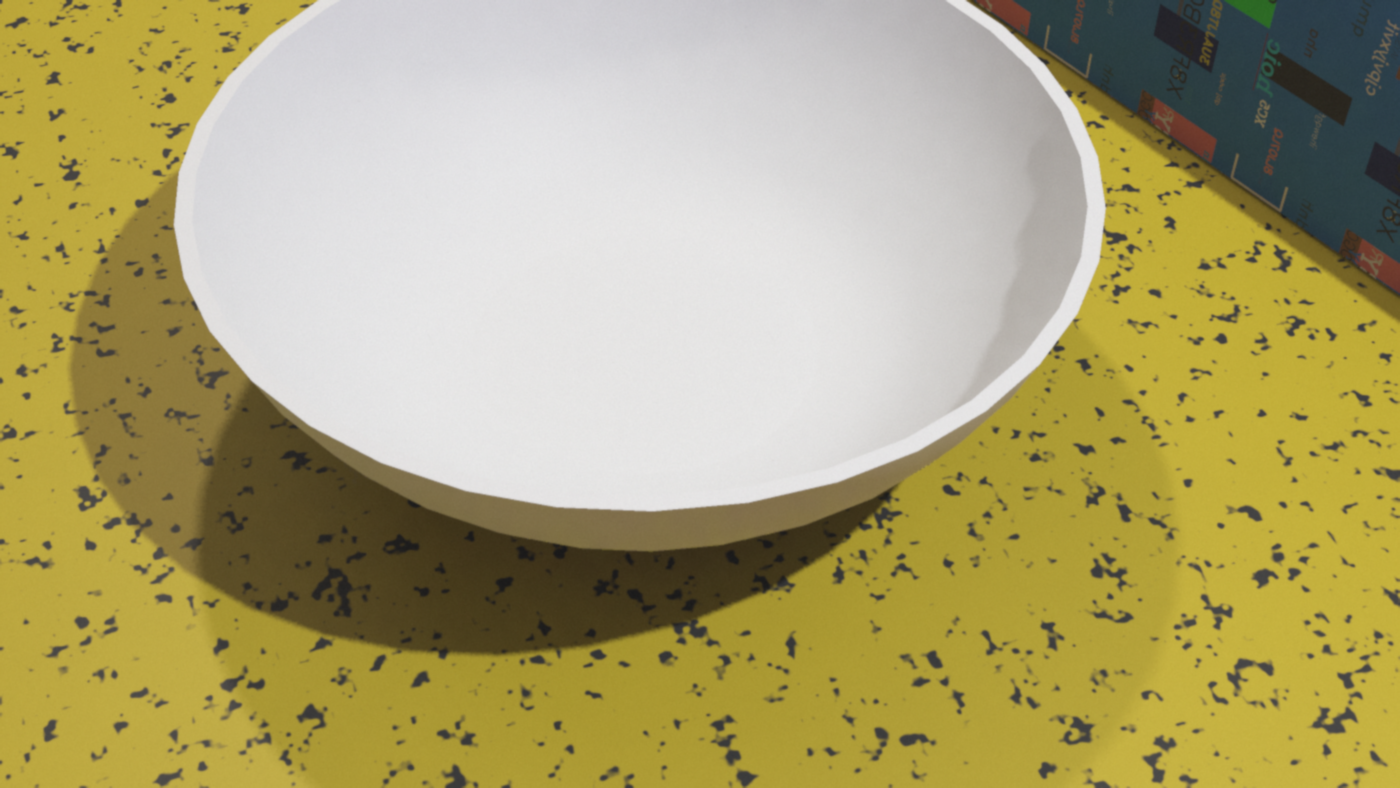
So is the bowl at <639, 250> further from the camera than 20 centimetres, would you say? Yes.
Determine whether the surface at <639, 148> is located at a distance greater than 90 centimetres from the camera. No.
From the camera's point of view, is the surface at <540, 197> more than 20 centimetres away? Yes.
What's the depth to the surface at <897, 393> in centimeters? Leave out the unit. 35.7
